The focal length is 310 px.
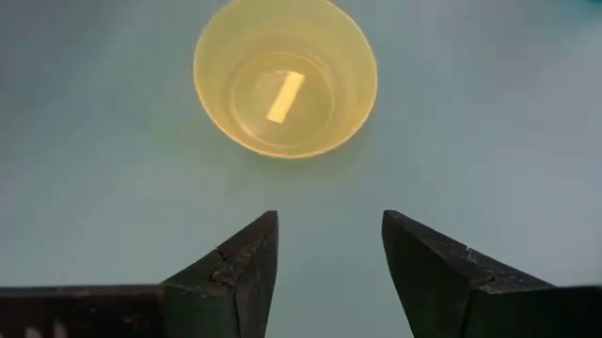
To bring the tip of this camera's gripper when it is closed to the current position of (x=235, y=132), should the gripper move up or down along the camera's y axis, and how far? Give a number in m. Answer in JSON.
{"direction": "up", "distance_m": 0.047}

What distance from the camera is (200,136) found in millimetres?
231

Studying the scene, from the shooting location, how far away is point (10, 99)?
0.222m

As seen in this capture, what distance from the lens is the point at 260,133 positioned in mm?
229

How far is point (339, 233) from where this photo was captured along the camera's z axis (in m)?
0.225

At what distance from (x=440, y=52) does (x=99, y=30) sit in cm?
29.3

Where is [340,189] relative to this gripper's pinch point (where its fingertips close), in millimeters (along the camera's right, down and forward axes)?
(18, -6, 124)

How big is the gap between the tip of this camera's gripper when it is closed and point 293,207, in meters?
0.118

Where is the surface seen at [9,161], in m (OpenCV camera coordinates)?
(-0.207, -0.008, 0.212)

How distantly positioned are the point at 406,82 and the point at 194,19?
0.190 meters

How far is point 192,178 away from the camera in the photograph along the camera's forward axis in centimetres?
22.3

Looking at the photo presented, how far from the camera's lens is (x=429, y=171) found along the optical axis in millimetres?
246

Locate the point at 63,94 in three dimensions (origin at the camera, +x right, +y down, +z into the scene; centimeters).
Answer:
(-18.2, -5.9, 22.8)

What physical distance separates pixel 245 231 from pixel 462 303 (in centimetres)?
5.6

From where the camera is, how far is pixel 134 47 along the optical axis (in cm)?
24.3

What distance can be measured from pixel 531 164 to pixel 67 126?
0.373 meters

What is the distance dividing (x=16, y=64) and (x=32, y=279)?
16.1 cm

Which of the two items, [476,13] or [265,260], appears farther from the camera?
[476,13]

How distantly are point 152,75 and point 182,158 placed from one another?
0.073 meters

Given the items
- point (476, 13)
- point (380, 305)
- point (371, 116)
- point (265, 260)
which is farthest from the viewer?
point (476, 13)

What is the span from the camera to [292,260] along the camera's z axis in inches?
8.53

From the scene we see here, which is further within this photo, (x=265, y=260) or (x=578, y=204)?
(x=578, y=204)

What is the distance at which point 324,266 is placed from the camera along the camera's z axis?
0.218 m

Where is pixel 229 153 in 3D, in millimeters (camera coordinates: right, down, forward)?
(-56, -14, 231)

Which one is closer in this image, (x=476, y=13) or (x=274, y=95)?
(x=274, y=95)

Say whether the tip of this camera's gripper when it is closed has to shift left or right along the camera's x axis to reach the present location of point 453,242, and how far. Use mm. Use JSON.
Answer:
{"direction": "right", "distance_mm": 29}

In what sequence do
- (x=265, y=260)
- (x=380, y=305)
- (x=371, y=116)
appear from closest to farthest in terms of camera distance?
(x=265, y=260) < (x=380, y=305) < (x=371, y=116)
